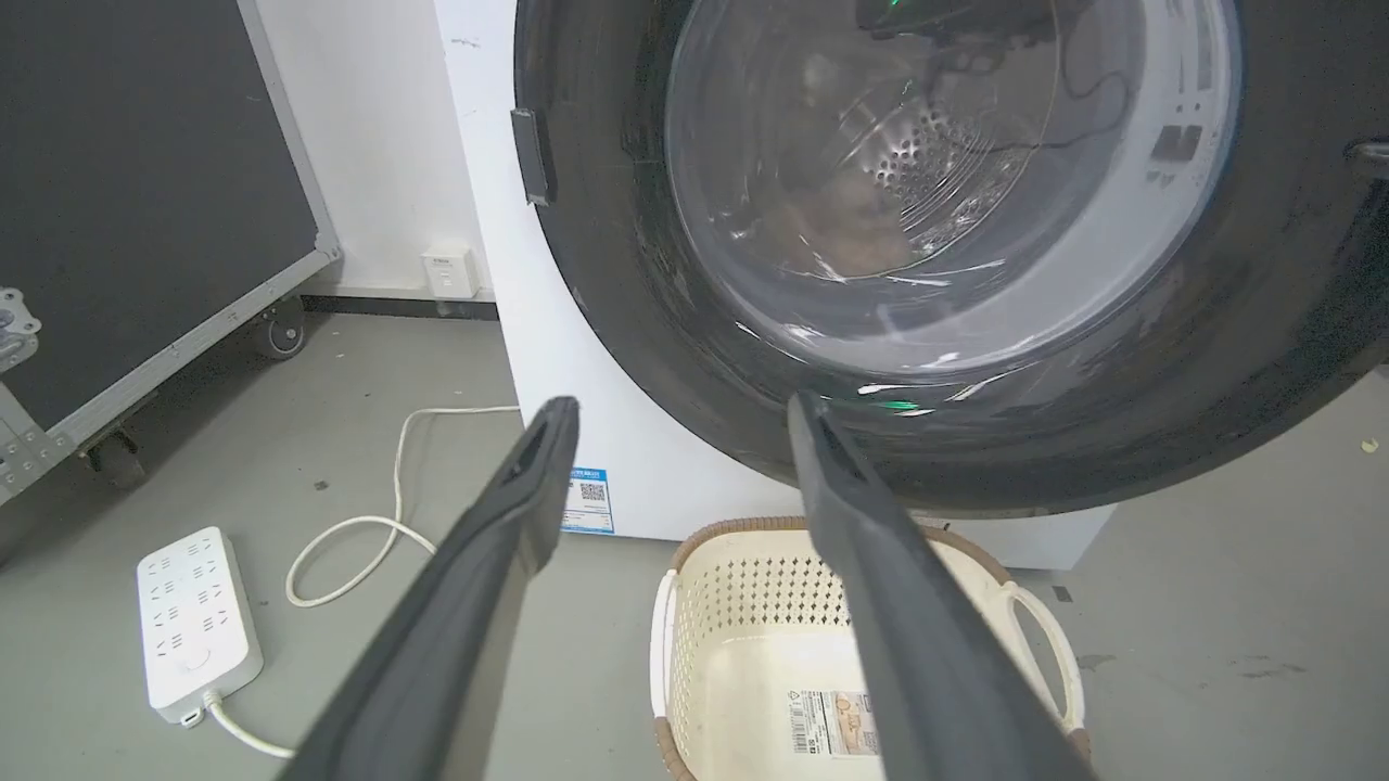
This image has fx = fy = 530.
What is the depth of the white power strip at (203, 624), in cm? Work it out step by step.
Real size ~ 11.0 cm
Opposite edges: (143, 641), (249, 613)
Size in pixels = sqrt((249 - 143)**2 + (641 - 613)**2) = 110 px
Distance = focal length * real size / size in pixels = 530 * 11.0 / 110 = 53.0 cm
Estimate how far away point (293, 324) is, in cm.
103.5
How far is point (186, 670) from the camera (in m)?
0.507
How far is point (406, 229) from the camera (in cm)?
105.0
